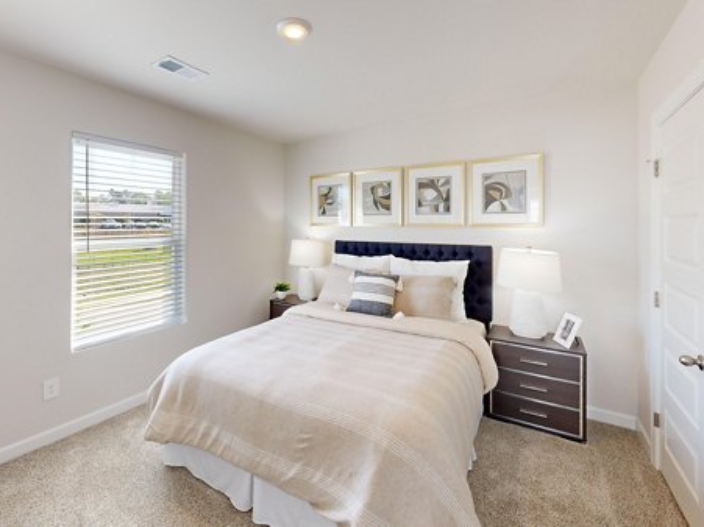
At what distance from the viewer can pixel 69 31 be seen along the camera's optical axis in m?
1.84

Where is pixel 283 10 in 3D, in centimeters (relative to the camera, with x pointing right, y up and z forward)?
(-34, 123, 174)

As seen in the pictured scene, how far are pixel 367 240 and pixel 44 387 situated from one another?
284cm

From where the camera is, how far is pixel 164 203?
2.97 m

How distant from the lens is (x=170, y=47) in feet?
6.66

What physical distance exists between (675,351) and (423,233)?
75.2 inches

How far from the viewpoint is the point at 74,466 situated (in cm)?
201

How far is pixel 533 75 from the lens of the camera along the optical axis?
2.57m

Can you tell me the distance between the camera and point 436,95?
2891 millimetres

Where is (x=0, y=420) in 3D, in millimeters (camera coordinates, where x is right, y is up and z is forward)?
(-2127, -947, 2015)

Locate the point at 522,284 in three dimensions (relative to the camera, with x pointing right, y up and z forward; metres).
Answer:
(1.19, -0.15, 2.68)

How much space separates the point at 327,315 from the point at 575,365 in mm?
1721

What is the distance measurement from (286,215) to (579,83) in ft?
9.61

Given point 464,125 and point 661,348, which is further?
point 464,125

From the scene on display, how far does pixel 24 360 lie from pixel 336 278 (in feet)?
7.52

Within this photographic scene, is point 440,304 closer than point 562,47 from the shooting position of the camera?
No

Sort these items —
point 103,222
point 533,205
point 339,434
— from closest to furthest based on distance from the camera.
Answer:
point 339,434
point 103,222
point 533,205

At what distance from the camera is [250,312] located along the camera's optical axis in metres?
3.85

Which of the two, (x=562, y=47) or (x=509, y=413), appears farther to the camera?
(x=509, y=413)

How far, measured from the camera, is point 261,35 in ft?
6.38

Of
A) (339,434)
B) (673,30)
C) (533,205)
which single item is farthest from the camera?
(533,205)

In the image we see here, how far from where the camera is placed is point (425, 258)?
3.43m

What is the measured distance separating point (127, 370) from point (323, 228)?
2.29 meters
